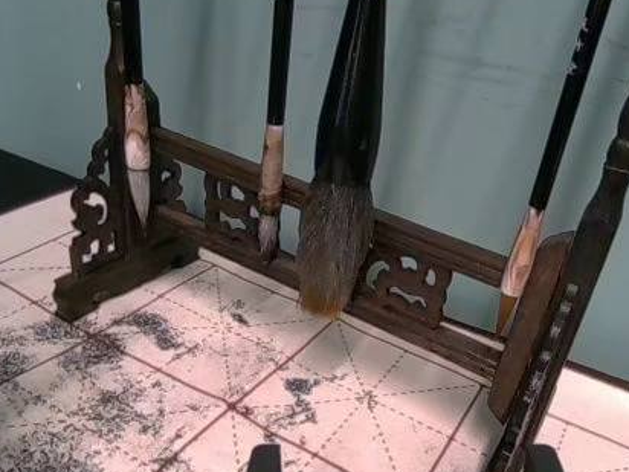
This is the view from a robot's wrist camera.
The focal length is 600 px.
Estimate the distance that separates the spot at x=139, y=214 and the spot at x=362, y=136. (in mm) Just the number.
156
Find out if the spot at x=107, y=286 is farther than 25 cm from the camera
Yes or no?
Yes
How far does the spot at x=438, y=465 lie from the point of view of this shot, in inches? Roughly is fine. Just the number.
11
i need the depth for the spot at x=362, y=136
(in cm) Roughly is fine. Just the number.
24
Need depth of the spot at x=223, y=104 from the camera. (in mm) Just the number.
433
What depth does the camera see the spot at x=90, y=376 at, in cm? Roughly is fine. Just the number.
31
